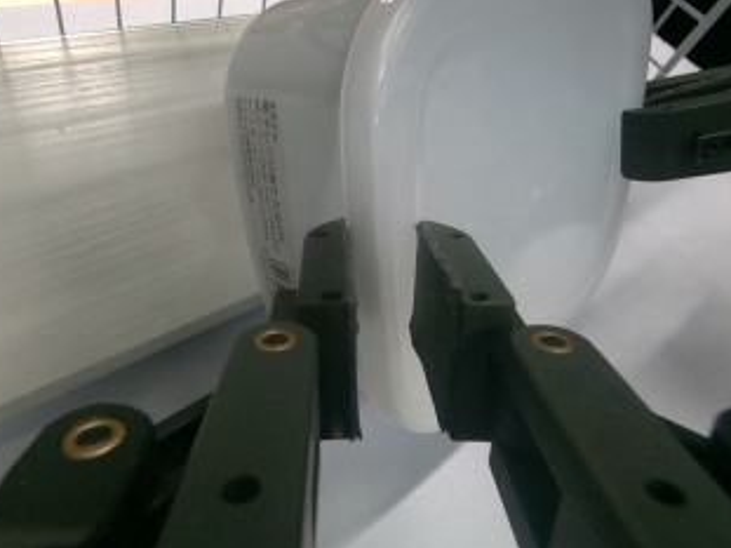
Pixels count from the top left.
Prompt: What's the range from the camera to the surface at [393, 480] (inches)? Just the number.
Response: 6.6

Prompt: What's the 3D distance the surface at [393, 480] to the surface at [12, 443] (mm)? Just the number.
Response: 114

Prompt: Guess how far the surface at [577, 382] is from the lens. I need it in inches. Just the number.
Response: 2.7

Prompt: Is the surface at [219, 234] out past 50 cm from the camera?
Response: no

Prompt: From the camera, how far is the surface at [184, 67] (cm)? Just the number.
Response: 23.2

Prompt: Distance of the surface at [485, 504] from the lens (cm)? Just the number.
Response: 17.1

